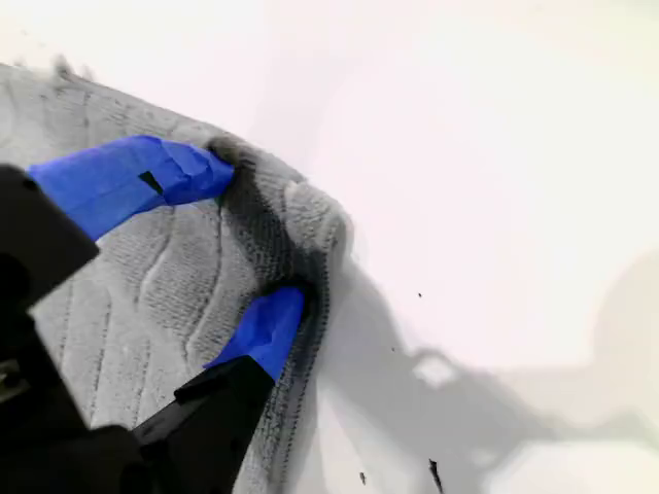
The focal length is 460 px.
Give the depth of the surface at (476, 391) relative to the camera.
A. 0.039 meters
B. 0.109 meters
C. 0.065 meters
B
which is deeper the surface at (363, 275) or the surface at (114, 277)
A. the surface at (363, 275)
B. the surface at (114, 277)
B
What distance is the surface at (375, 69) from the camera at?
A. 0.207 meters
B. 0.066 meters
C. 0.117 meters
C
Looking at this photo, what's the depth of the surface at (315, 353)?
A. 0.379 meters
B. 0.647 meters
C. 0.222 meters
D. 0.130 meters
D
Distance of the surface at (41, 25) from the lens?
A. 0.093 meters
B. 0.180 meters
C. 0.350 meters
B
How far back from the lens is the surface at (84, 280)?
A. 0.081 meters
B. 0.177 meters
B
